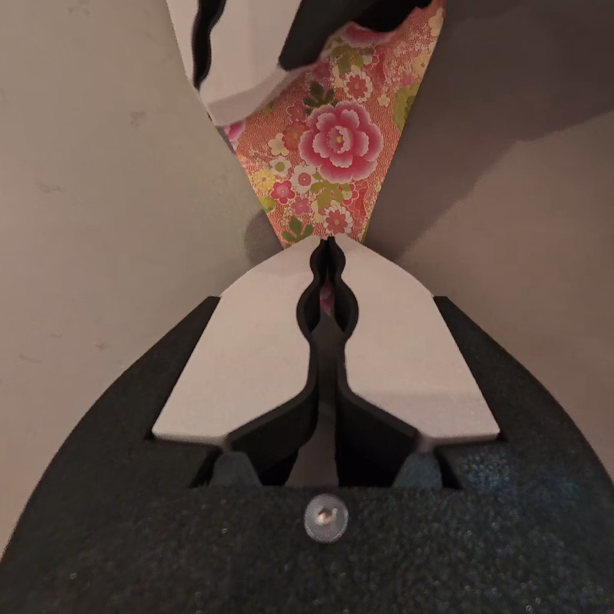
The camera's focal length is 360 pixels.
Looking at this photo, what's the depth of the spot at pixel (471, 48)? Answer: 14 centimeters
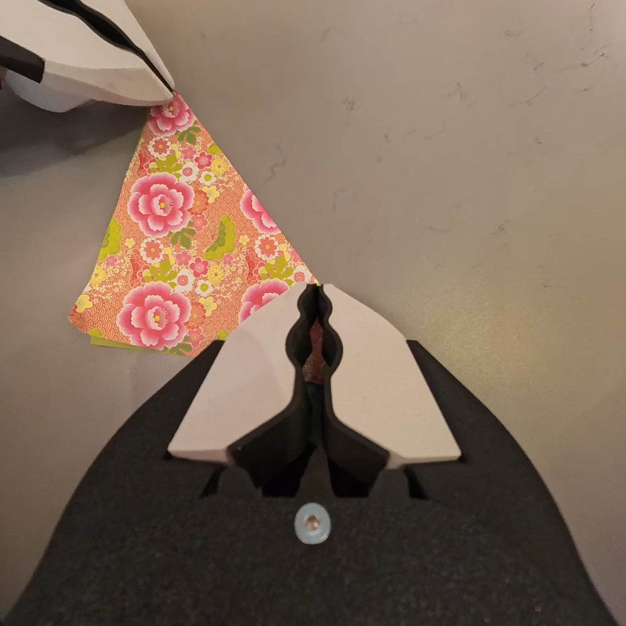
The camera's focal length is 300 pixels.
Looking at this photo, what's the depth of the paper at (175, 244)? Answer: 15 centimeters
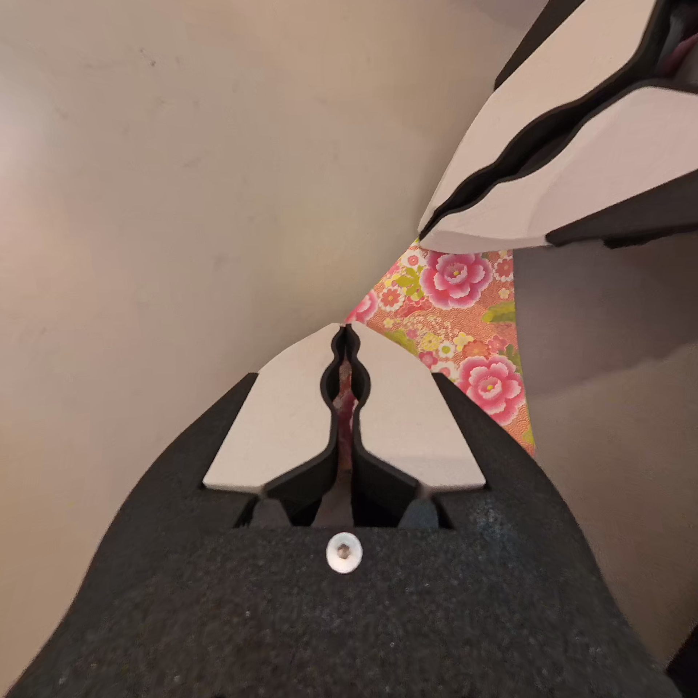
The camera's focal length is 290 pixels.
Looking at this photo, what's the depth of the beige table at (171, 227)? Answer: 15 centimeters
